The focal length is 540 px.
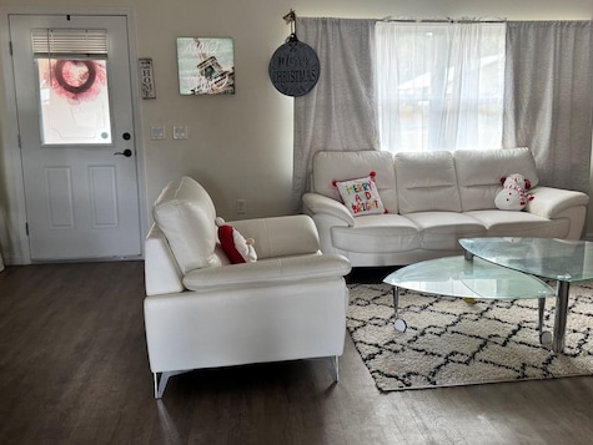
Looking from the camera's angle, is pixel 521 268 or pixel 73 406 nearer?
pixel 73 406

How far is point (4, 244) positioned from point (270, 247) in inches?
104

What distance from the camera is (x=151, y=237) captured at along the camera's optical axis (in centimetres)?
240

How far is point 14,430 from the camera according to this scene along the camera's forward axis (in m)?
2.21

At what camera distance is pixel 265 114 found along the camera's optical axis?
179 inches

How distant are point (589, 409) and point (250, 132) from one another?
3.22 m

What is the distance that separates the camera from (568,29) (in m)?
4.56

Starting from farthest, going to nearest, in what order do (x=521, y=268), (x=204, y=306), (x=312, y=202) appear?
1. (x=312, y=202)
2. (x=521, y=268)
3. (x=204, y=306)

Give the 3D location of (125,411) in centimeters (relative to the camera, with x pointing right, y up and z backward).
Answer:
(-73, -80, -233)

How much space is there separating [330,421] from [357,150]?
9.18ft

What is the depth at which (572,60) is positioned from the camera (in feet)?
15.1

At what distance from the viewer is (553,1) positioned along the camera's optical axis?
181 inches

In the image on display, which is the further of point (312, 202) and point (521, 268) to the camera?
point (312, 202)

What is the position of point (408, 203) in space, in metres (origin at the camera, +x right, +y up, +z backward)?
(0.94, 0.16, -4.45)

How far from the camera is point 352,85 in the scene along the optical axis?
14.7 feet

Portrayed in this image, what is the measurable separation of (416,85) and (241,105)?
152cm

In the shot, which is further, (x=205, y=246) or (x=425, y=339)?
(x=425, y=339)

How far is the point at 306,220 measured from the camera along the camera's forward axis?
3437 millimetres

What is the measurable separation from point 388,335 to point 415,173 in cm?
188

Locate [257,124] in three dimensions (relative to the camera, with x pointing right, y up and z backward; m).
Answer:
(-0.33, 0.85, -4.56)

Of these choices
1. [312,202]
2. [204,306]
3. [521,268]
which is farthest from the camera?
[312,202]

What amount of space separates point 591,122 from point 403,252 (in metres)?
2.32

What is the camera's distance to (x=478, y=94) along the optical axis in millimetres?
4662
